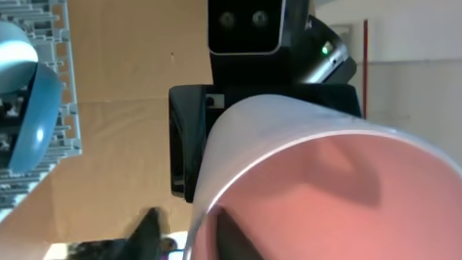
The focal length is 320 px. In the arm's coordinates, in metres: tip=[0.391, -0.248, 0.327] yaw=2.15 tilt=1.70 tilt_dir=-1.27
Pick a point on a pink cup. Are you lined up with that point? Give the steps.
Pink cup: at (352, 202)
Where the gripper would land if it went straight down: (185, 222)
Offset right in the picture ≈ -0.011 m, after correcting for the viewing angle (in raw pixels, the point is right of the landing spot)
Offset up in the picture ≈ 0.019 m
Picture right, in the arm's axes = (cos(yaw), sin(yaw)) = (cos(2.15), sin(2.15)) = (-0.547, 0.837)
Picture up, in the arm's axes = (-sin(yaw), cos(yaw)) = (-0.837, -0.547)
Move = offset right × picture right + offset up × picture up = -0.011 × (-0.547, 0.837) + 0.019 × (-0.837, -0.547) = (-0.010, -0.020) m
Goal = tip + move = (0.391, -0.248) + (-0.010, -0.020) = (0.381, -0.268) m
Length of the move = √((-0.010)² + (-0.020)²) = 0.022 m
Lined up (within 0.02 m)? 0.022 ≥ 0.02, so no
